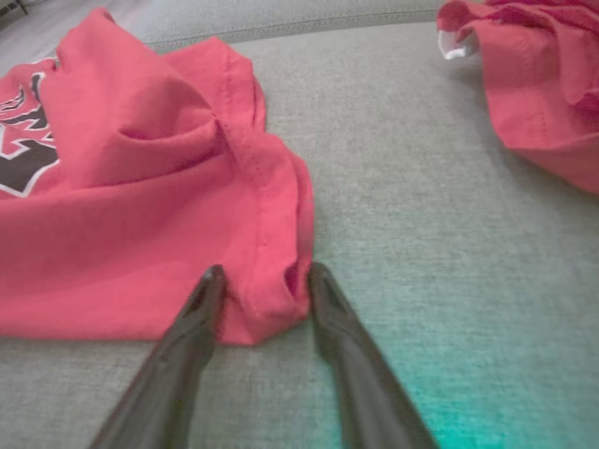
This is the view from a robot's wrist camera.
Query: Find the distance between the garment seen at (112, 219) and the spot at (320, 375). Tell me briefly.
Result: Around 8.7 centimeters, point to point.
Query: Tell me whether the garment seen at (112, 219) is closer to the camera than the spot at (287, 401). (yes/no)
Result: No
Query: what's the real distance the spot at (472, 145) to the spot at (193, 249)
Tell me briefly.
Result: Around 12.2 centimeters, point to point.
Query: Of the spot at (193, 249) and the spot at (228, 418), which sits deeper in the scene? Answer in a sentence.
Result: The spot at (193, 249) is deeper.
